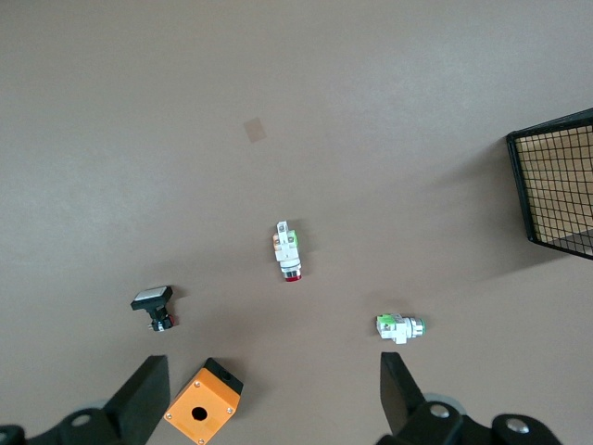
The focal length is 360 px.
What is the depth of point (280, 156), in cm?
50.1
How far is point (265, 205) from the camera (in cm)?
51.3
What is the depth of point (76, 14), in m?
0.48
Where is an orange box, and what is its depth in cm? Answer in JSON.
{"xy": [207, 402], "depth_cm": 49.1}
